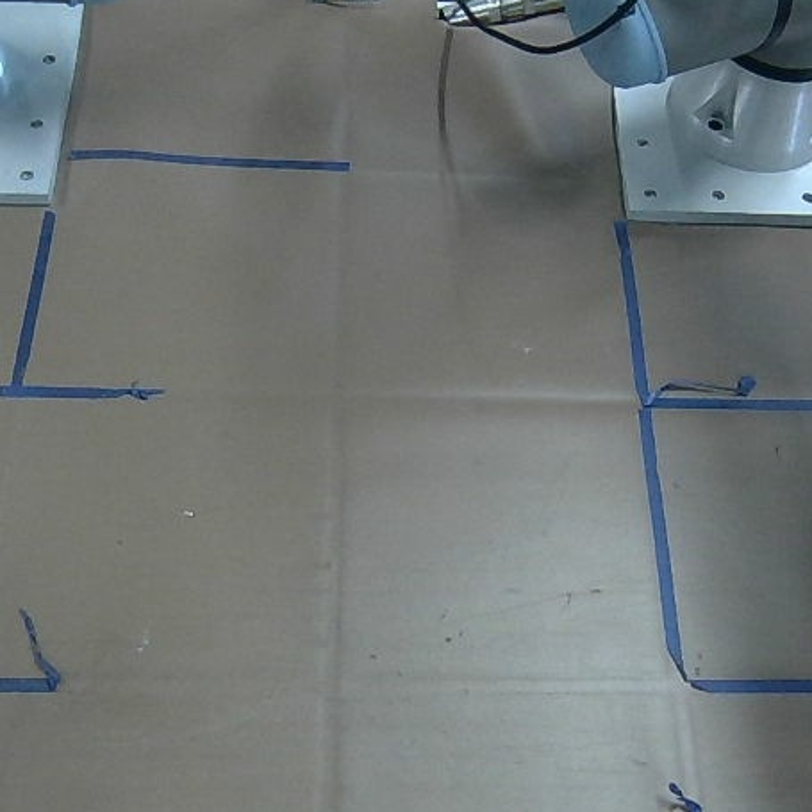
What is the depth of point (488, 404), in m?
0.979
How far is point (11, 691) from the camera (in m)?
0.839
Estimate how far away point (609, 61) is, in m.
0.949
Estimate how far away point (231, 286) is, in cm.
102.5
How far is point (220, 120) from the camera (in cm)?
111.2
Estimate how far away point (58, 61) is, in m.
1.126
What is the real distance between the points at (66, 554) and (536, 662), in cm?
34.5
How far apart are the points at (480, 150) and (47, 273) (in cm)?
39.0
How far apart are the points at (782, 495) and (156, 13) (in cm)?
73.1
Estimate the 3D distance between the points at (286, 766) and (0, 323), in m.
0.436
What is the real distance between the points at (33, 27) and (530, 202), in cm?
48.8
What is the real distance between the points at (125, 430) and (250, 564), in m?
0.151
